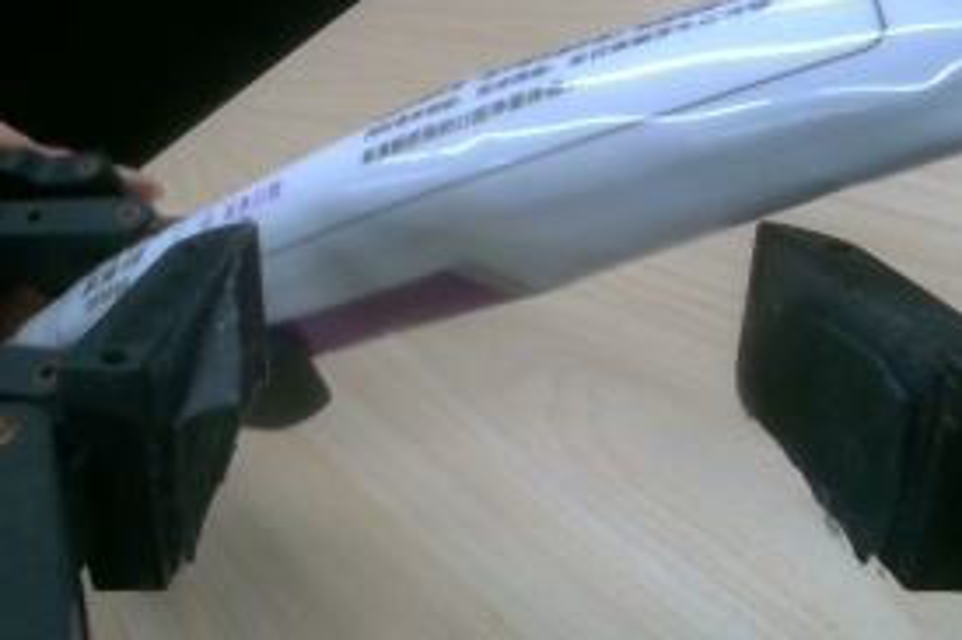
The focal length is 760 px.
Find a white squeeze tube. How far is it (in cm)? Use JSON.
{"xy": [956, 33], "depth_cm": 8.2}
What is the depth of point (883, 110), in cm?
8.5
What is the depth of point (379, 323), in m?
0.12
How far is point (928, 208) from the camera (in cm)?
23.4
